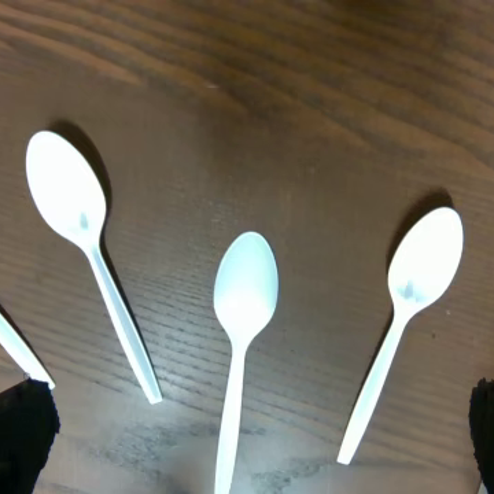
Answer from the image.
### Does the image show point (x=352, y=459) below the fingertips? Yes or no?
yes

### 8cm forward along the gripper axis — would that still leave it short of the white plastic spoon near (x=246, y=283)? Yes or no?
yes

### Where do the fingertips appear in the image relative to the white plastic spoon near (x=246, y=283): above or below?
below

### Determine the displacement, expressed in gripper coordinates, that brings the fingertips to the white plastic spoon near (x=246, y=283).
left 0.6cm, down 6.1cm, forward 15.4cm

